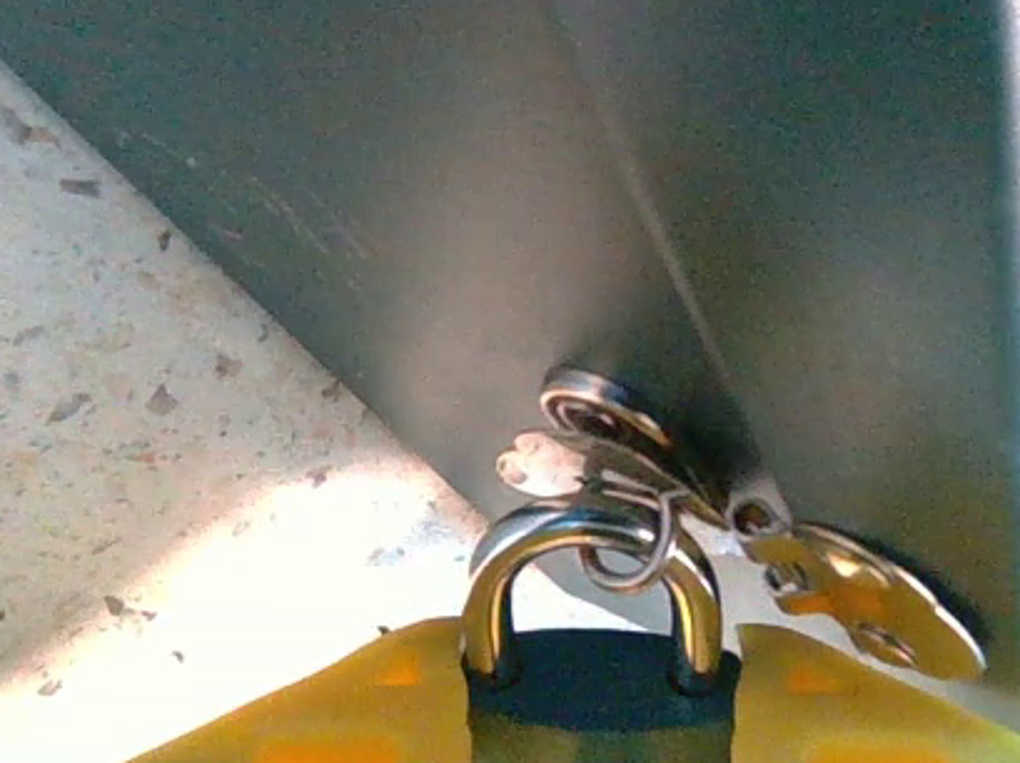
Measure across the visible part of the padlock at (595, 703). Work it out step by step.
Real size ≈ 2.1 cm
Opposite edges: (469, 710), (731, 697)
Apparent size = √((731 − 469)² + (710 − 697)²) = 262 px
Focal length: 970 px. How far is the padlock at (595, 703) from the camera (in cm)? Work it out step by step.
Distance from the camera = focal length × real size ÷ apparent size = 970 × 2.1 ÷ 262 = 7.8 cm
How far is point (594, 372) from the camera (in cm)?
7.6
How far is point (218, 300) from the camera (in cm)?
9.7
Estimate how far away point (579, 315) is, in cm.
7.0
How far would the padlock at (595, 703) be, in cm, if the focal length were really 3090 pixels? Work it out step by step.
Distance from the camera = focal length × real size ÷ apparent size = 3090 × 2.1 ÷ 262 = 24.8 cm
